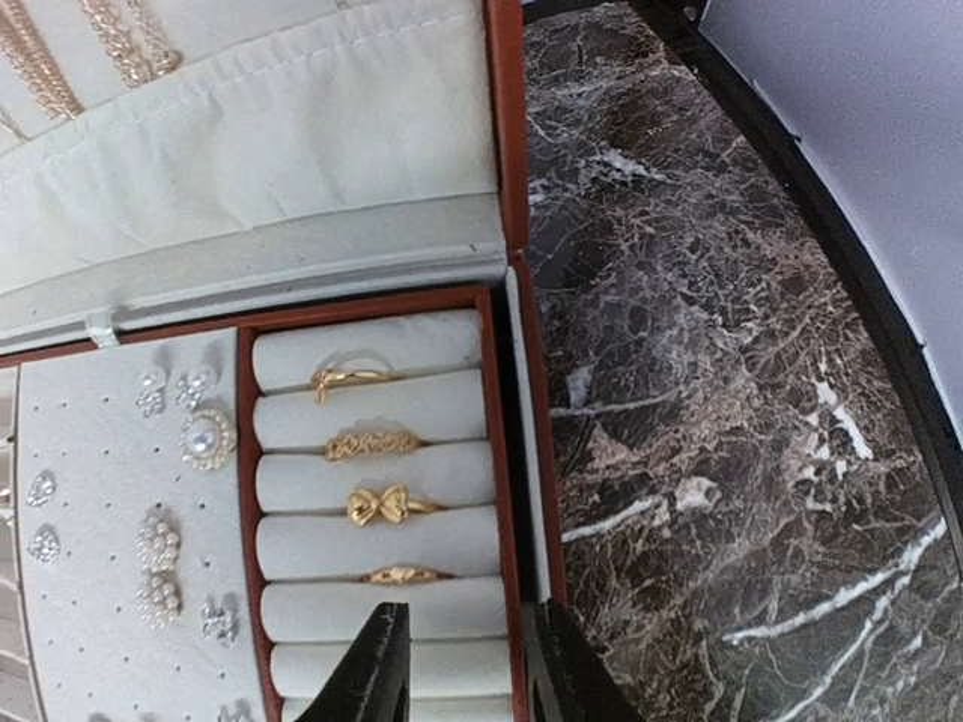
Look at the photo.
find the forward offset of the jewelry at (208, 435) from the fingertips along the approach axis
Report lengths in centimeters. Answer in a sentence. In the gripper's forward direction, the gap from the tips to the jewelry at (208, 435) measures 3.4 centimeters.
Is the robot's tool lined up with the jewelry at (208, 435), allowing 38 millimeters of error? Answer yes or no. no
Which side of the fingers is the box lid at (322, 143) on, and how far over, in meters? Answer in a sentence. To line the gripper up with the box lid at (322, 143), it needs to move 0.032 meters left.
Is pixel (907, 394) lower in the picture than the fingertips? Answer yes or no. No.
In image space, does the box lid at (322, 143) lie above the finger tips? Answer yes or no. Yes.
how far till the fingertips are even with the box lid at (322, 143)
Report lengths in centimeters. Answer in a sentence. To be level with the box lid at (322, 143), the gripper must still advance 4.9 centimeters.
